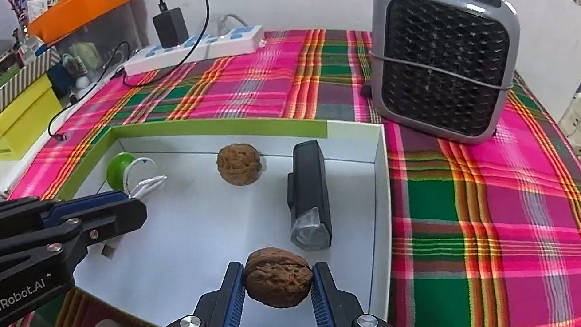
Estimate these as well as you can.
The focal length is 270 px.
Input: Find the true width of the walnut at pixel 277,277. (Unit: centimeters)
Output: 2.8 cm
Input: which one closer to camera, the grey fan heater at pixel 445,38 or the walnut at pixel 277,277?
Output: the walnut
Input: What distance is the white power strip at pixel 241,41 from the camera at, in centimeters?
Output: 34.6 cm
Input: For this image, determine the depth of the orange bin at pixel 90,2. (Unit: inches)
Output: 12.8 in
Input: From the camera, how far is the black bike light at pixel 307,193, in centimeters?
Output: 14.7 cm
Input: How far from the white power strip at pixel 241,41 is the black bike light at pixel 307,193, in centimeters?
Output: 31.0 cm
